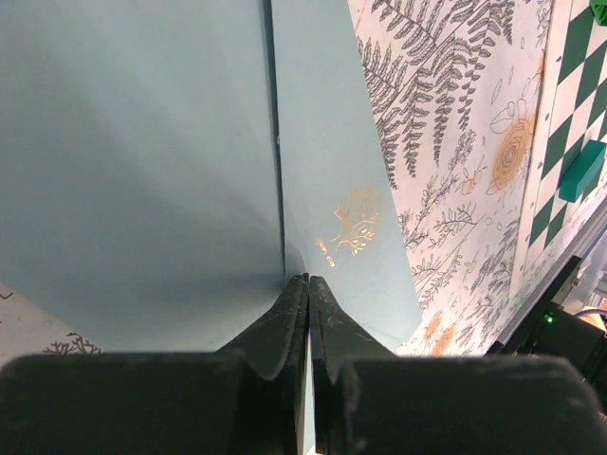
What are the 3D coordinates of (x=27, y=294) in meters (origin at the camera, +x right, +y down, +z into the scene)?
(-0.061, 0.015, 0.091)

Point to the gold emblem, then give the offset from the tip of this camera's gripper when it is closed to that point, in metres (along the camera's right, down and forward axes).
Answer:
(351,230), offset (0.017, -0.019, 0.012)

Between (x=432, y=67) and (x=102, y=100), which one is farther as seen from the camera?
(x=432, y=67)

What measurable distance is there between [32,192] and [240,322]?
3.03 inches

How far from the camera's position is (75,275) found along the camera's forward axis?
96 mm

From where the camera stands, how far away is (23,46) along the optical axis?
7.4 cm

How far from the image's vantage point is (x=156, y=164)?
3.87 inches

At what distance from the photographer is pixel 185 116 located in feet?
0.323

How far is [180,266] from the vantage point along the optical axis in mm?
115

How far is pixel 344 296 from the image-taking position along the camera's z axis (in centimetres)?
17.8

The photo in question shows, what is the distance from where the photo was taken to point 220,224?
0.118m

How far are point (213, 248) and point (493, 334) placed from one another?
13.80 inches

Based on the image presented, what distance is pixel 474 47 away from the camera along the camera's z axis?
0.170 metres

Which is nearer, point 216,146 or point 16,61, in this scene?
point 16,61

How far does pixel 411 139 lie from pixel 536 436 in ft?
0.486

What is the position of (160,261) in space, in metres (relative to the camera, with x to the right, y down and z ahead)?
(-0.038, 0.009, 0.110)

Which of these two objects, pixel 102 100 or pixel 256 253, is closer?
pixel 102 100

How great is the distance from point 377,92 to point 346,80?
1.8 cm
